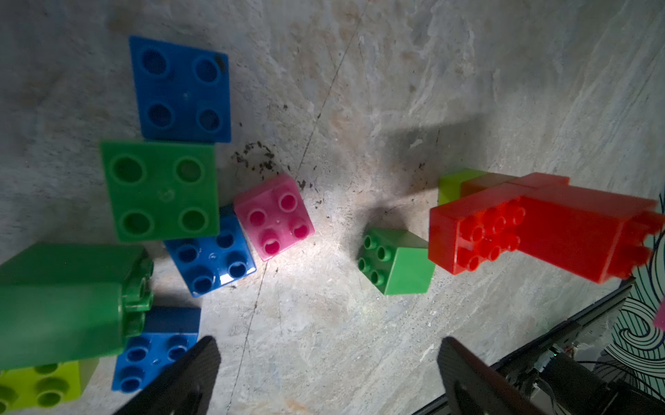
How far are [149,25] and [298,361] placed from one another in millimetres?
207

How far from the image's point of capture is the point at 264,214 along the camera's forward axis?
11.4cm

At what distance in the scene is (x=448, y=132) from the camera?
0.575ft

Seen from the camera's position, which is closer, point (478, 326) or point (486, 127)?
point (486, 127)

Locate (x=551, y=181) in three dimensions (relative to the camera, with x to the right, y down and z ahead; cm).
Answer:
(13.9, -1.8, 14.5)

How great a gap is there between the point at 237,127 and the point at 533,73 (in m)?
0.237

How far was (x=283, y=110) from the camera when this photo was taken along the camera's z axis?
4.96 inches

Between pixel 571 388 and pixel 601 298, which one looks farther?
pixel 601 298

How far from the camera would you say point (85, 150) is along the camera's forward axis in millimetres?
98

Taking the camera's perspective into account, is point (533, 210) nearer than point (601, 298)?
Yes

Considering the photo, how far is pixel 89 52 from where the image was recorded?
9.1cm

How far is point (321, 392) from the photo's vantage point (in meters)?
0.204

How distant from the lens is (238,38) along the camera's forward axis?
0.109 meters

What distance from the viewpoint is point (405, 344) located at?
23.3 cm

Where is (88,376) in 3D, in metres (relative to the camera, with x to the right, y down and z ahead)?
(-0.115, 0.074, 0.111)

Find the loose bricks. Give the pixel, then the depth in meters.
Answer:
(212, 251), 0.112 meters

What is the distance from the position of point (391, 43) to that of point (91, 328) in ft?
0.636

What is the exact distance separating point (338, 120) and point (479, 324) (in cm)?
28.4
